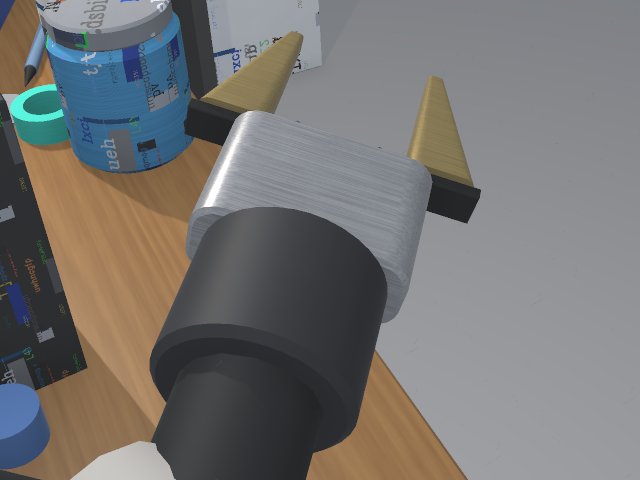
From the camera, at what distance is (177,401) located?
0.941 feet

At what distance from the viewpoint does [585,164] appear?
201.0cm

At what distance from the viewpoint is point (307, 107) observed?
7.345ft

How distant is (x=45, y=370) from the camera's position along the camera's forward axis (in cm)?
46.9

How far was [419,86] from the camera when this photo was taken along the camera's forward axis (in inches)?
90.04

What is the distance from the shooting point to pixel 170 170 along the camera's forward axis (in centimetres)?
61.7

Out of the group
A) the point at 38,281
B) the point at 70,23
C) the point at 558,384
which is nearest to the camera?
the point at 38,281

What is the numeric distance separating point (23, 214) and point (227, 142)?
0.363 feet

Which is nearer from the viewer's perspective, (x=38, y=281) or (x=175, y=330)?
(x=175, y=330)

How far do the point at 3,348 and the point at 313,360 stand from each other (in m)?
0.220

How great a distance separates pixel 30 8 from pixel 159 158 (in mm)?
290

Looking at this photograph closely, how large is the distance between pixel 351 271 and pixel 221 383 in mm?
59

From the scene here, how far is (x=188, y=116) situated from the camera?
384mm

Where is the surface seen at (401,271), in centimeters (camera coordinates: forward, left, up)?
(33.5, -2.9, -1.1)

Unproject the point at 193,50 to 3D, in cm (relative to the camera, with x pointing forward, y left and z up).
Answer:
(210.1, 28.3, 42.3)

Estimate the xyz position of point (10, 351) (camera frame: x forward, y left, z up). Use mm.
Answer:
(451, 148, -53)

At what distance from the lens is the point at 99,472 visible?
0.260m

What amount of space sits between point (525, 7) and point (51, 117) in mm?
2149

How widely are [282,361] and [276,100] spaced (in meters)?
0.146

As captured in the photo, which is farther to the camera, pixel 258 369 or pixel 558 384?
pixel 558 384

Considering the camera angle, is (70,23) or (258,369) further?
(70,23)

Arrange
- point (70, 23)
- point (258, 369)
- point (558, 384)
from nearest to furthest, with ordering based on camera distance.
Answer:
point (258, 369) < point (70, 23) < point (558, 384)

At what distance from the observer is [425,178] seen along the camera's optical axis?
369mm
